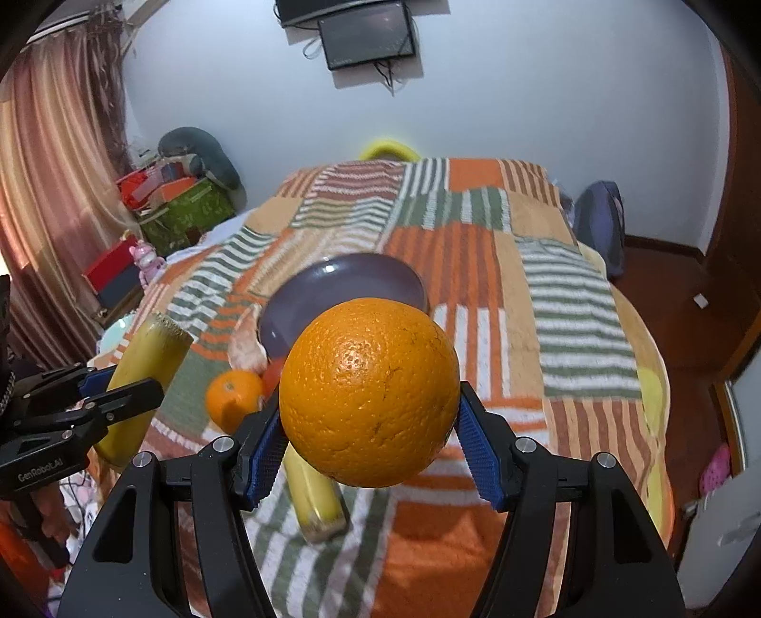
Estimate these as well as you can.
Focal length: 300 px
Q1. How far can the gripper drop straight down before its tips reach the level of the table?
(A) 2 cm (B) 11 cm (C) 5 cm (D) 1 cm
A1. B

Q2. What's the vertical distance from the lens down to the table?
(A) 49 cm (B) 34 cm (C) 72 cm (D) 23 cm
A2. D

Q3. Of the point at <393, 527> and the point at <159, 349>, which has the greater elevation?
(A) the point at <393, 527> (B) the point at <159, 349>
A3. B

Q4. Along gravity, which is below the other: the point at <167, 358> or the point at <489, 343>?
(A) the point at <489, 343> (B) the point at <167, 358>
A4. A

